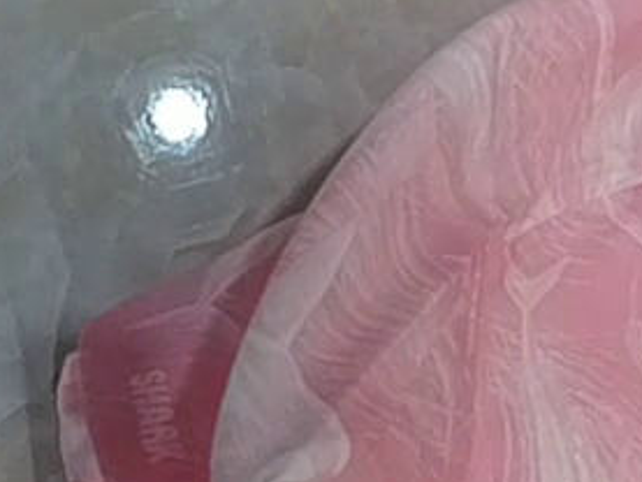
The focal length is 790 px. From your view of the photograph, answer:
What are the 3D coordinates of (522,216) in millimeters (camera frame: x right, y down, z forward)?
(60, -7, 228)

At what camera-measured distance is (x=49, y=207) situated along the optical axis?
0.771 ft

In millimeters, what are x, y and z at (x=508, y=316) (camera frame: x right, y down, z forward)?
(55, 22, 227)

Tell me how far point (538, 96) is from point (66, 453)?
173 mm

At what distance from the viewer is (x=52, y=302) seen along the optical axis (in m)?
0.235

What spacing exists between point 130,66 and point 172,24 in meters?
0.019

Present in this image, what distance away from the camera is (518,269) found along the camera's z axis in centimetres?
23.0

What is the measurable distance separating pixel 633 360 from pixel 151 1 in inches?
7.71

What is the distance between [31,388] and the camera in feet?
0.766

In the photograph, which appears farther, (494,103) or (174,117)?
(174,117)

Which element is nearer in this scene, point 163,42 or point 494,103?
point 494,103

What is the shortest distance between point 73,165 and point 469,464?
148mm

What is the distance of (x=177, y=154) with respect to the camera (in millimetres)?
245

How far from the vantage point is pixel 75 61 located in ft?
0.777

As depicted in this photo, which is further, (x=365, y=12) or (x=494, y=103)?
(x=365, y=12)

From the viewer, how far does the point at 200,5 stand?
0.246 metres

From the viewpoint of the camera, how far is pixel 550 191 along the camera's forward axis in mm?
233

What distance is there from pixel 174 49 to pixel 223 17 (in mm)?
19

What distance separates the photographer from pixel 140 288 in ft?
0.793

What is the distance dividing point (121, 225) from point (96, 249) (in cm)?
1.1

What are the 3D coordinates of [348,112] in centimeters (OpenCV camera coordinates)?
(0.9, -4.2, 25.7)
